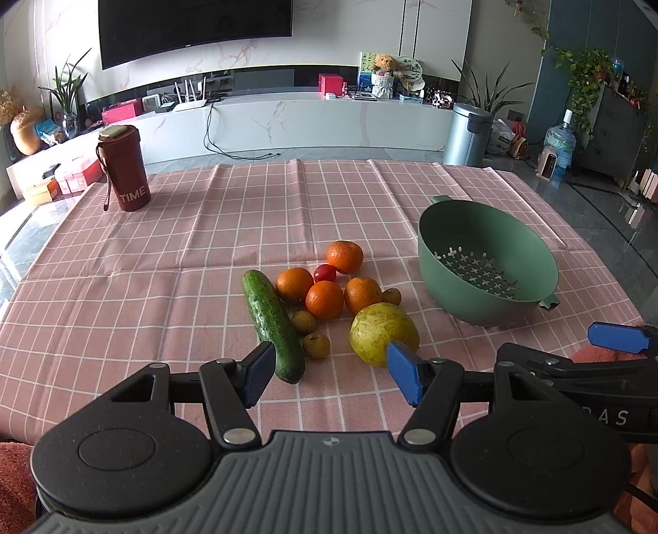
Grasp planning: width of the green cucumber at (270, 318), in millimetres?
35 millimetres
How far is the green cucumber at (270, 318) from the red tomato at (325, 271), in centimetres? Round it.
10 centimetres
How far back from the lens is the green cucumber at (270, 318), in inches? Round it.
12 inches
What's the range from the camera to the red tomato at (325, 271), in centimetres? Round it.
37 centimetres
